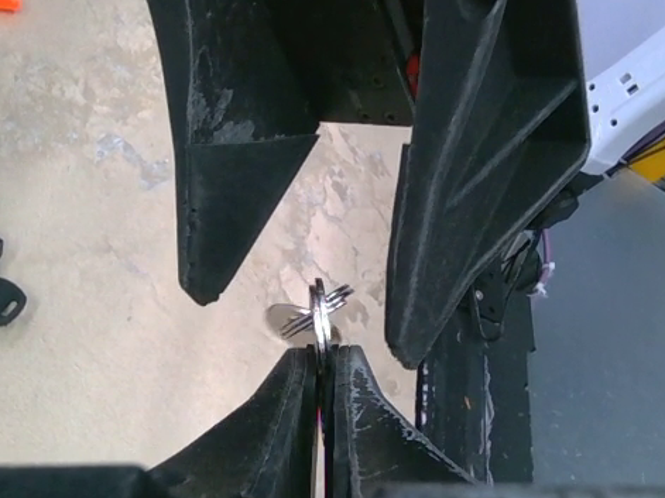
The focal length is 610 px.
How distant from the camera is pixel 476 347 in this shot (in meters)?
0.531

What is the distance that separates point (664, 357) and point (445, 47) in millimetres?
697

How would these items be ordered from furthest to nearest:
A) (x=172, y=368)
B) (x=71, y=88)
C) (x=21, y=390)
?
(x=71, y=88)
(x=172, y=368)
(x=21, y=390)

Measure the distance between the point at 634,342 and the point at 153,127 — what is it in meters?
0.556

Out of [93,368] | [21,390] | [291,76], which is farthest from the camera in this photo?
[93,368]

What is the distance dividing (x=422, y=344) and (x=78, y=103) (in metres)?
0.397

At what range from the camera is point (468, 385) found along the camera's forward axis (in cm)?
50.4

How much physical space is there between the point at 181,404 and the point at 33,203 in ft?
0.524

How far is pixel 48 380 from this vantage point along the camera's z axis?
1.138 ft

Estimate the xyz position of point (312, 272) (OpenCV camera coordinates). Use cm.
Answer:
(-1.5, 1.9, 48.6)

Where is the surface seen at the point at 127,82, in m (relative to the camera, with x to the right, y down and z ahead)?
(-0.161, -0.131, 0.485)

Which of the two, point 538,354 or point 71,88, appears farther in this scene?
point 538,354

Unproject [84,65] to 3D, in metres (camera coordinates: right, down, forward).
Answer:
(-0.189, -0.140, 0.472)

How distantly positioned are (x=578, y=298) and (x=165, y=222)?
451 mm

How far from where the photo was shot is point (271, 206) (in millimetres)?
197

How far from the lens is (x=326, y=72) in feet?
0.609

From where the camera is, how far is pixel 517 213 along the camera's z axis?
0.506 ft

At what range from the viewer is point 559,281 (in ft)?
2.134

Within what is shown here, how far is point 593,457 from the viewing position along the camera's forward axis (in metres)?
0.540

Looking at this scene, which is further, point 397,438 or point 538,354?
point 538,354

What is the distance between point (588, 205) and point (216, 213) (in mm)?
697

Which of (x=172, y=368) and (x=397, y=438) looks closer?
(x=397, y=438)

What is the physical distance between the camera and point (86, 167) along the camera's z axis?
42.9 cm
